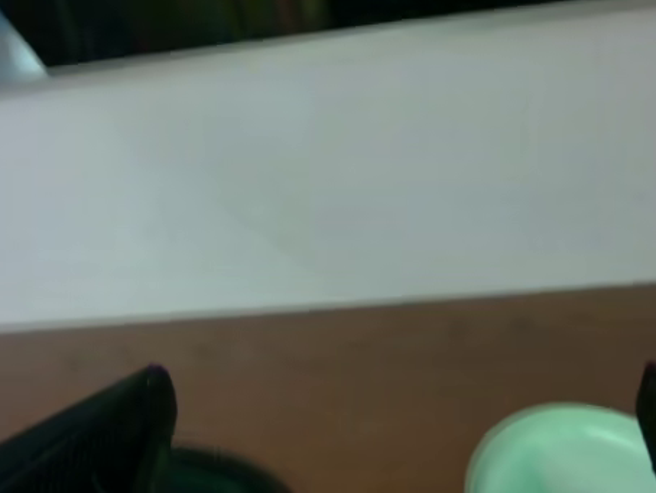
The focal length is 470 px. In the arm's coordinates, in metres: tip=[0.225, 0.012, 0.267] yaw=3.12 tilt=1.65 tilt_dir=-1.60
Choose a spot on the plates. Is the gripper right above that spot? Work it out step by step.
Plates: pixel (577, 453)
Going straight down, the gripper lands: below the image
Offset right in the image ≈ 0.115 m
Offset up in the image ≈ 0.229 m
Image right, in the arm's axes = (cos(yaw), sin(yaw)) = (cos(3.12), sin(3.12)) = (-1.000, 0.022)
Image up, in the arm's axes = (-sin(yaw), cos(yaw)) = (-0.022, -1.000)
Move = offset right × image right + offset up × image up = 0.115 × (-1.000, 0.022) + 0.229 × (-0.022, -1.000) = (-0.120, -0.226) m
Target = tip + move = (0.225, 0.012) + (-0.120, -0.226) = (0.105, -0.214) m
Distance to move = √((-0.120)² + (-0.226)²) = 0.256 m
Lined up (within 0.02 m)? 0.256 ≥ 0.02, so no
